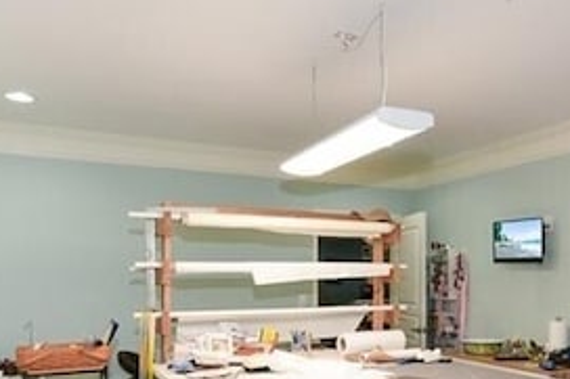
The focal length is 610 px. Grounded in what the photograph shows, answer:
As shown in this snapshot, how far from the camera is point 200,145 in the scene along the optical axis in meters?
5.33

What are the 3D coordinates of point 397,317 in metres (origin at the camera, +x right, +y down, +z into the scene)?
(0.73, 0.83, 3.80)

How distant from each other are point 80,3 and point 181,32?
1.41ft

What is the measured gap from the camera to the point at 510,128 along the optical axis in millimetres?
4457

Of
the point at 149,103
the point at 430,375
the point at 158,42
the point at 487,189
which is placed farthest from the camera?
the point at 487,189

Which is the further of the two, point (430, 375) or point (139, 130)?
point (139, 130)

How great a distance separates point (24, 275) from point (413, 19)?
3.53m

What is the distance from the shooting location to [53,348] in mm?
3207

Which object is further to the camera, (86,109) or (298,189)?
(298,189)

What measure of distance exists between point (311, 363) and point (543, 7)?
190 centimetres

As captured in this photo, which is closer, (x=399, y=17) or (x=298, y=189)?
(x=399, y=17)

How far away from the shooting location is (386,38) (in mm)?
2918

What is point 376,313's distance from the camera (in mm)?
3803

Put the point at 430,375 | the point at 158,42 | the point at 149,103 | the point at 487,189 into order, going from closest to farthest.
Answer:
the point at 430,375, the point at 158,42, the point at 149,103, the point at 487,189

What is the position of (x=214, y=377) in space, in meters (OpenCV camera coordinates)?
(-0.31, 0.87, 2.80)

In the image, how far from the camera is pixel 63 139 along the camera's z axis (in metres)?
5.02

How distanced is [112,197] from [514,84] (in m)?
3.20

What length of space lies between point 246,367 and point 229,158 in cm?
274

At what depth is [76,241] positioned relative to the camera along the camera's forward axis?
16.4ft

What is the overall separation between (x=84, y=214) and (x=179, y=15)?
264cm

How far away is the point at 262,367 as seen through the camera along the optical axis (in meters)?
2.95

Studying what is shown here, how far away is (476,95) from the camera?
369cm

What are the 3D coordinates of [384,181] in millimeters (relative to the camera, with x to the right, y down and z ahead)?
(1027, -71, 6125)
